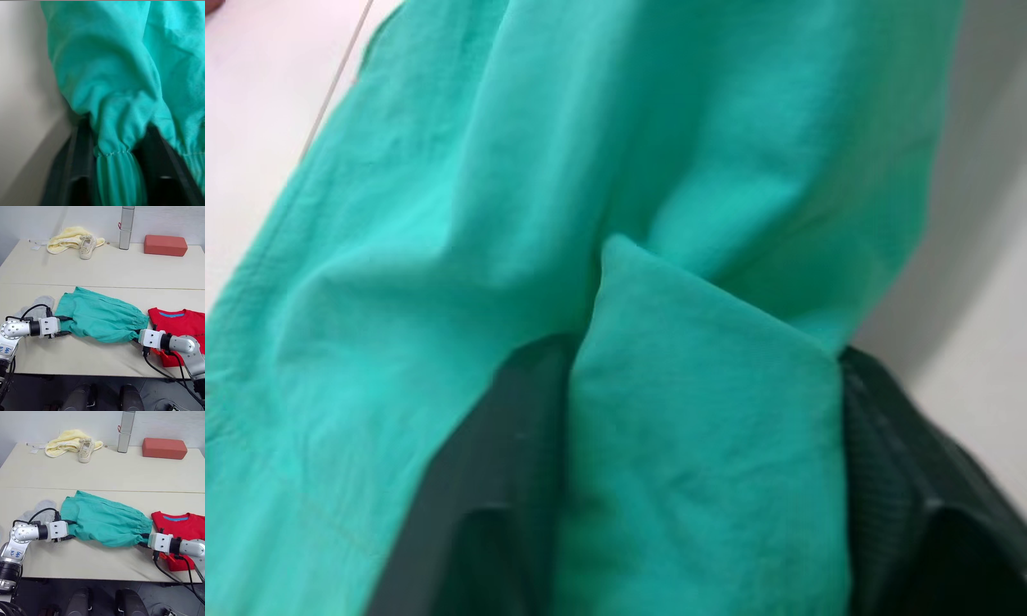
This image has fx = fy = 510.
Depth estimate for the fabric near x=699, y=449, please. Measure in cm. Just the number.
6.9
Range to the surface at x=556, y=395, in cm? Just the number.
7.4
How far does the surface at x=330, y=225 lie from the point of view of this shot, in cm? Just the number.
13.5
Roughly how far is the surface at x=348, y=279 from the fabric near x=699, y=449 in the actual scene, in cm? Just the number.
8.5
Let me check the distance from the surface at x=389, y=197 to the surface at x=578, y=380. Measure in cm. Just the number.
8.4
